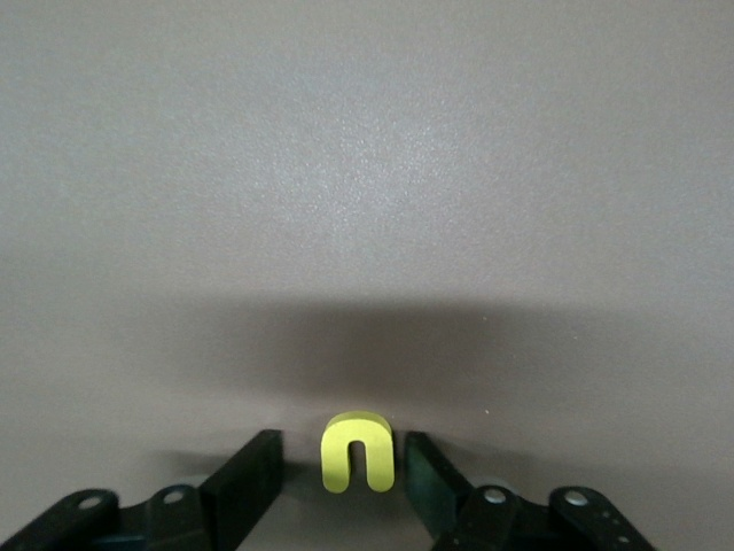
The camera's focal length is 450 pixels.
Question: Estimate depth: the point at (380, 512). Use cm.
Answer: 14.9 centimeters

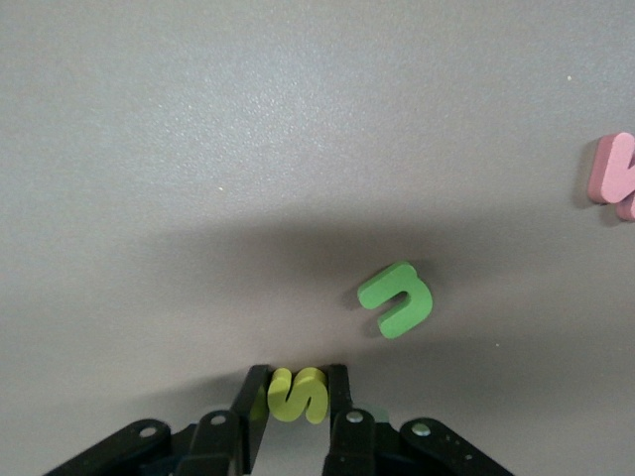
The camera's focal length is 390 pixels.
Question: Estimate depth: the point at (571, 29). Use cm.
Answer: 13.9 centimeters

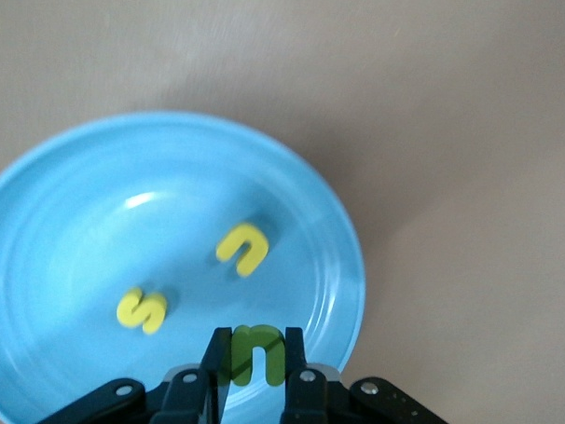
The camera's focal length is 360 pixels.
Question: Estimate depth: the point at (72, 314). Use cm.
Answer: 18.7 centimeters

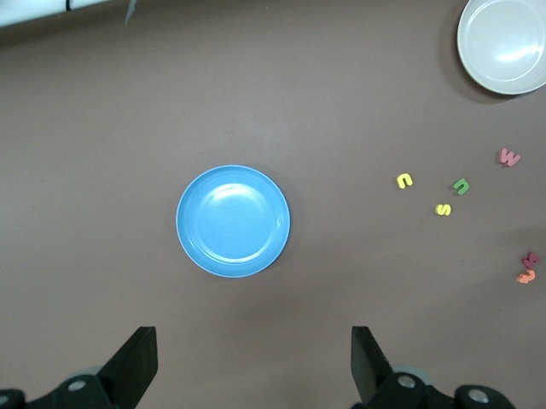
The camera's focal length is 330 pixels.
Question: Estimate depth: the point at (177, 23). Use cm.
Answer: 57.2 centimeters

